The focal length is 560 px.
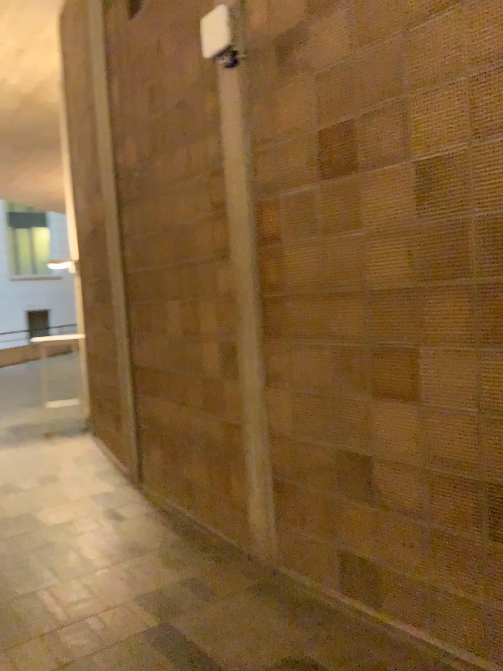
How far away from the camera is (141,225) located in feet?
13.8

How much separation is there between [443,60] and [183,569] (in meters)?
2.89

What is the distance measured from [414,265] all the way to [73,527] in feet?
10.0

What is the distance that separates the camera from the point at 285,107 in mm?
2754

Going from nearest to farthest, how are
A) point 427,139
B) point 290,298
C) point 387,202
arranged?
point 427,139
point 387,202
point 290,298

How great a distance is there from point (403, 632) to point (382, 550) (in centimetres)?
35

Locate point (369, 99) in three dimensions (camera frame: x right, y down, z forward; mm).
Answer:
(494, -989, 2389)

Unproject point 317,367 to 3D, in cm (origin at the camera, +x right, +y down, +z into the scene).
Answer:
(32, 16, 277)

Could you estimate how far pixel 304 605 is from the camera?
2.82 metres

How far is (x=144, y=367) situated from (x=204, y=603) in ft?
6.55

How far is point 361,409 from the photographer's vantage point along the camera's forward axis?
258cm

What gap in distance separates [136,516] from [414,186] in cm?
309

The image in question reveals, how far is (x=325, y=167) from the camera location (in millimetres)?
2607

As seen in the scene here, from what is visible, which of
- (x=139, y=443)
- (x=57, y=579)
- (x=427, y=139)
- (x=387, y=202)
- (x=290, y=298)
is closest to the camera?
(x=427, y=139)

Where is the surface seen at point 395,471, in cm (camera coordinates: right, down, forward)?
(62, 60, 247)

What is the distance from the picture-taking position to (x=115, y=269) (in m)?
4.76

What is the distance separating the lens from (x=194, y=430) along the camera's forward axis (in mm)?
3785

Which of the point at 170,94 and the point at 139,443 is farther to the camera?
the point at 139,443

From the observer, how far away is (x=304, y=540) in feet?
9.66

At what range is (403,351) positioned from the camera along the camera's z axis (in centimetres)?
238

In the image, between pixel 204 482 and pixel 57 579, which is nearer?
pixel 57 579

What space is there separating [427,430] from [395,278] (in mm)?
644

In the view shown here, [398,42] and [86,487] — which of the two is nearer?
[398,42]
